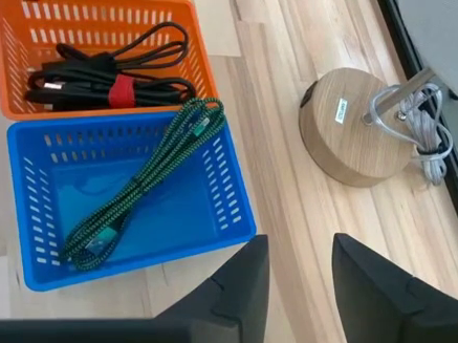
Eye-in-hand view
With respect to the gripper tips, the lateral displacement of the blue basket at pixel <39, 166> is 183 millimeters left.
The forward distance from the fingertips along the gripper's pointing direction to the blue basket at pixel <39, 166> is 144 millimeters.
